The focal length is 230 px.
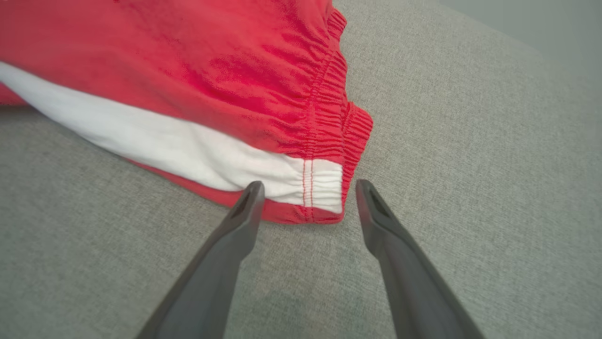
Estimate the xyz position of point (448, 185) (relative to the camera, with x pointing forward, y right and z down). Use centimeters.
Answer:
(15.4, 9.9, 1.1)

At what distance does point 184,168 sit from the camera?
0.374 feet

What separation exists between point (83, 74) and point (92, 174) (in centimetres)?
5.6

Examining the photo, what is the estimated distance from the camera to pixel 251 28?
0.120m

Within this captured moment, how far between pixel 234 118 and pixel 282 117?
22mm

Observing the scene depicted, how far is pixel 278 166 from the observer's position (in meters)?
0.107

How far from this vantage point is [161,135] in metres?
0.113

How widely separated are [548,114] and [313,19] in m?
0.236

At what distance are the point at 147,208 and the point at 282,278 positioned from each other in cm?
8.4

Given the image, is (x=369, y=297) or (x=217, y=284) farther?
(x=369, y=297)

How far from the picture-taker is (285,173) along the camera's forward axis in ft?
0.348

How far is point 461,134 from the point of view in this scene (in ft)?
0.568

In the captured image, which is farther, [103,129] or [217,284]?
[103,129]

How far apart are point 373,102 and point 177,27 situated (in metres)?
0.132

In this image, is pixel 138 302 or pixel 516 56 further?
pixel 516 56

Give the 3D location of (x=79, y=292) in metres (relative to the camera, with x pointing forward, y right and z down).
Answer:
(0.115, -0.115, 0.064)

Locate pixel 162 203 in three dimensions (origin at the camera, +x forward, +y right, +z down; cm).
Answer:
(13.0, -7.8, 1.9)

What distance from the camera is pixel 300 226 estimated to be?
0.435 feet

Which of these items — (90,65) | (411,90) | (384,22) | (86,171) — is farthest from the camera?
(384,22)

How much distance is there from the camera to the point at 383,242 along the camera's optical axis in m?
0.078

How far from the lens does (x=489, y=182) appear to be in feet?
0.525

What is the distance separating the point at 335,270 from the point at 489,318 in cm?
9.3

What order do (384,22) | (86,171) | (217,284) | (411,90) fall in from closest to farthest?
(217,284), (86,171), (411,90), (384,22)
